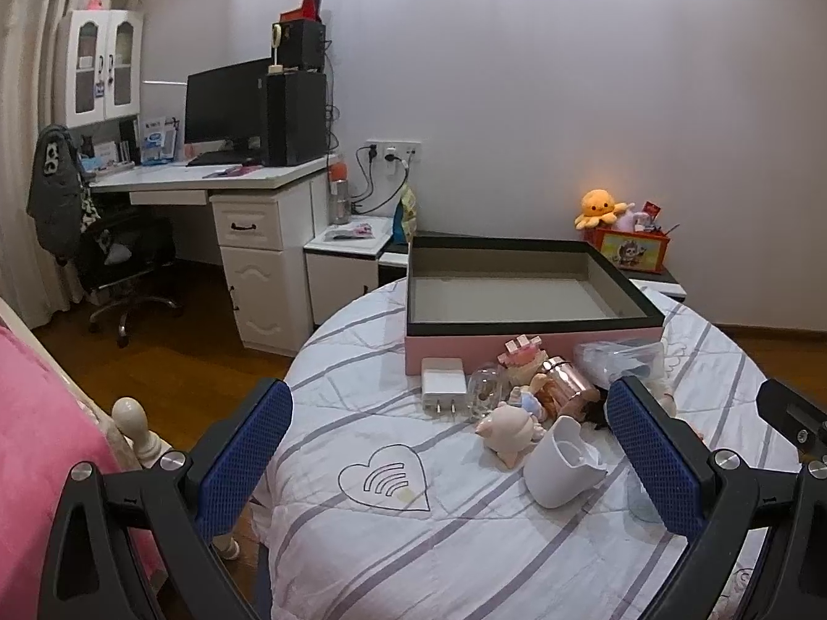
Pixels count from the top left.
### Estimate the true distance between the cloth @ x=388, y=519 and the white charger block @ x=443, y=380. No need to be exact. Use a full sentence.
The direct distance between the cloth @ x=388, y=519 and the white charger block @ x=443, y=380 works out to 14 centimetres.

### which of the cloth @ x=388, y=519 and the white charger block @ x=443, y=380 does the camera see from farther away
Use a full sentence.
In this photo, of the cloth @ x=388, y=519 and the white charger block @ x=443, y=380, the more distant one is the white charger block.

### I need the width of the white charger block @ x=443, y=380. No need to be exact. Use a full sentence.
Measured across, the white charger block @ x=443, y=380 comes to 4 centimetres.

